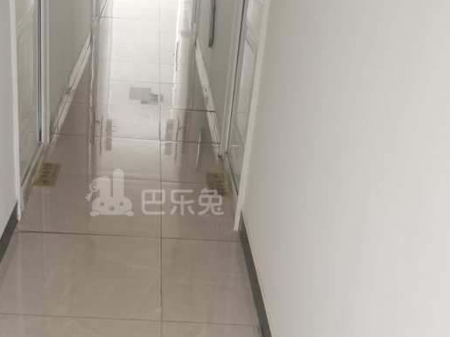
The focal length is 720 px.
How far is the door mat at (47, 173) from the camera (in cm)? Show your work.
Endpoints: (35, 174), (58, 174)
Real size ≈ 11.0 cm
Size in the image = 58 − 35 = 23 px
Distance from the camera = focal length × real size / size in the image = 720 × 11.0 / 23 = 344.3 cm
